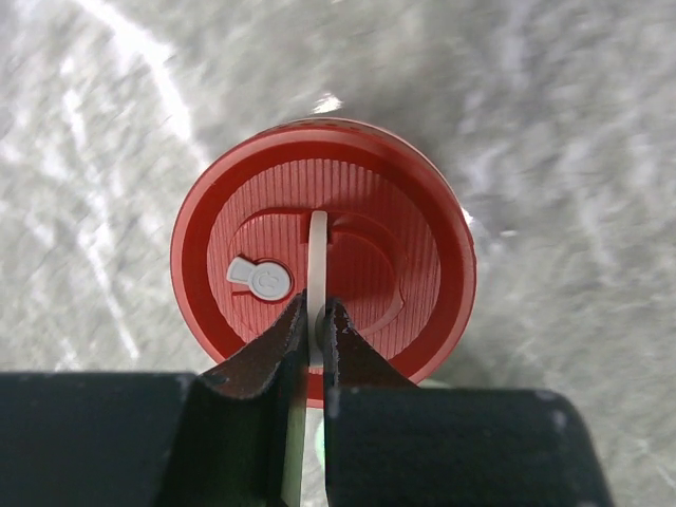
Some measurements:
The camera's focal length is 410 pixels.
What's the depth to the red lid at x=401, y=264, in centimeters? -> 15.4
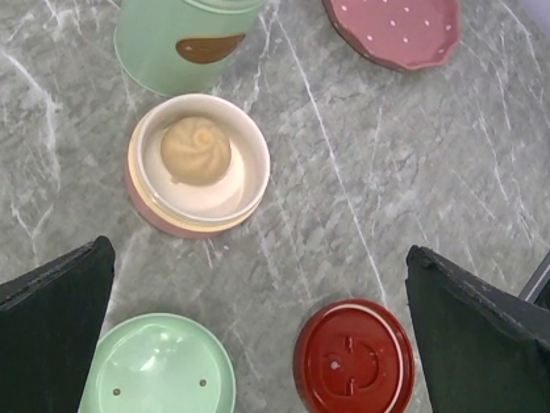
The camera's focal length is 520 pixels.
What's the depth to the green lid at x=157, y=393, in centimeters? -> 39.4
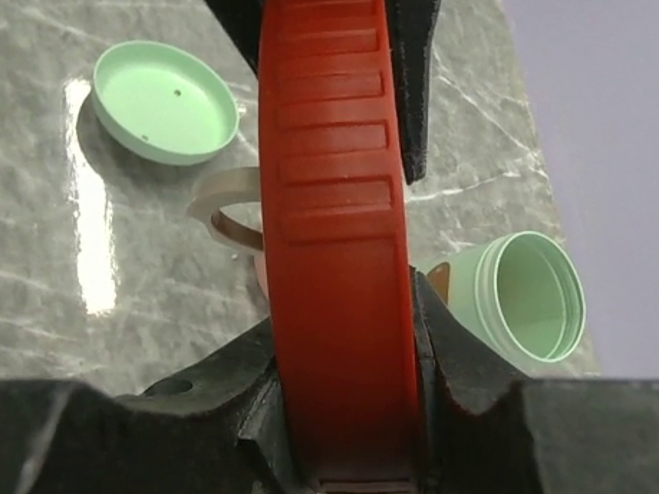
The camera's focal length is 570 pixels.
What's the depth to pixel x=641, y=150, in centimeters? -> 62.1
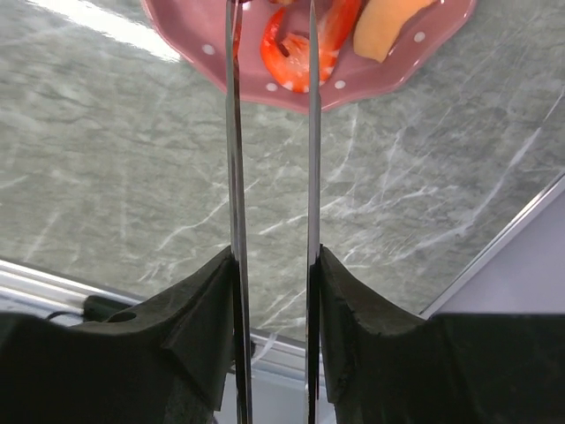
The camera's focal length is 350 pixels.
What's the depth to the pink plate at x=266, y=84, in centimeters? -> 22.1
